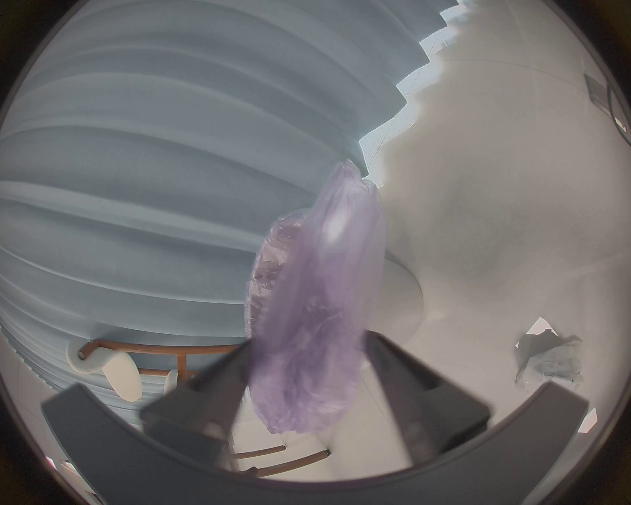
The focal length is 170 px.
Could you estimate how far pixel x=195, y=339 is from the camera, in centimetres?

46.1 centimetres

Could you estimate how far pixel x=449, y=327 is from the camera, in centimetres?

22.0 centimetres

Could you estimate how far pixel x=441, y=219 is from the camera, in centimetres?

26.4 centimetres

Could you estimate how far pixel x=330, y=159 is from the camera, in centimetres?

35.6 centimetres

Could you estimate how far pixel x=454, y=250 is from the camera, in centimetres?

23.9 centimetres

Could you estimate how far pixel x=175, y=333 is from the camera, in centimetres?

42.6 centimetres

